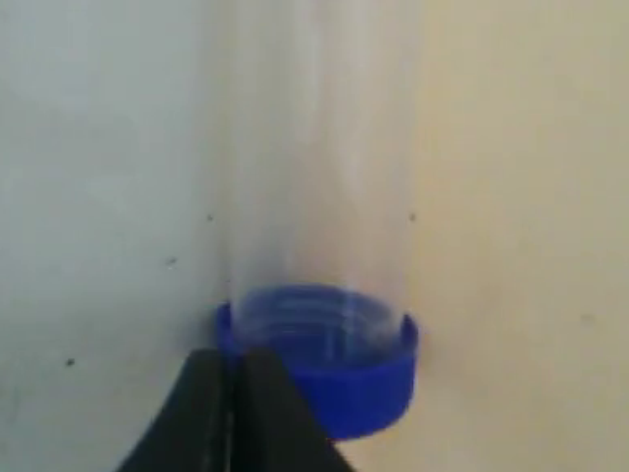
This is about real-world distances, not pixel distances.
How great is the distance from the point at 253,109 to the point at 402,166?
27mm

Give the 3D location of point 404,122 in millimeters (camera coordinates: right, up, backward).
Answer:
(14, 18, -131)

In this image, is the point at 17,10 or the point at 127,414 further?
the point at 127,414

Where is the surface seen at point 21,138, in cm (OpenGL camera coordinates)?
(-4.2, 1.4, -11.2)

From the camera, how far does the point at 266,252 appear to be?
0.13 m

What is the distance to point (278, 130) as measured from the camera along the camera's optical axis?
12.5 cm

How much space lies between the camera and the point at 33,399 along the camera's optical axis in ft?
0.41

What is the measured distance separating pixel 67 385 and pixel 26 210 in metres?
0.03

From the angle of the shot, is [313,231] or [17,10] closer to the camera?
[17,10]

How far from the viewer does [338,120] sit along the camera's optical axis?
0.13m

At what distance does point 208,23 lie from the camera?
0.12m

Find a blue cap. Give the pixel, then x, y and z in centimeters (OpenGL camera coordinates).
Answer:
(329,356), at (0.2, -1.8, -12.5)

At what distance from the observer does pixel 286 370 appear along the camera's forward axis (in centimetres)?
10.9

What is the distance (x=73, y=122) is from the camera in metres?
0.12

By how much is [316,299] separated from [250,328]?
1.2cm

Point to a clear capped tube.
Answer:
(320, 85)

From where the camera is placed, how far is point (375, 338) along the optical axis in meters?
0.13
